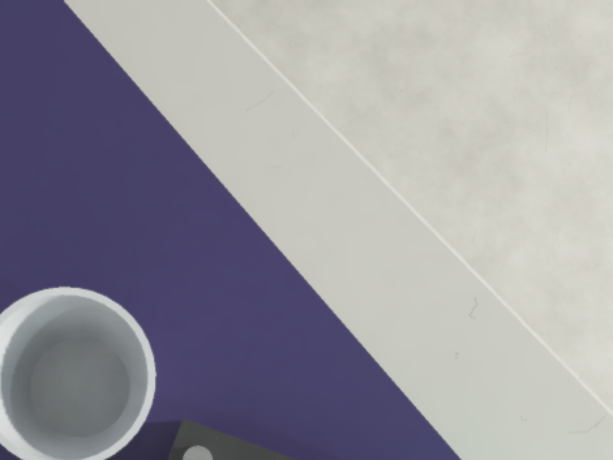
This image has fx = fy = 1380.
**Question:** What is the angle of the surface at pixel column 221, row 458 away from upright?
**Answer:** 90 deg

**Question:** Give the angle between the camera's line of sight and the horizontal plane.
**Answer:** 79 deg

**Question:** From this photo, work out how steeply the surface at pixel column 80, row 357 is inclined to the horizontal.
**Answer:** 0 deg

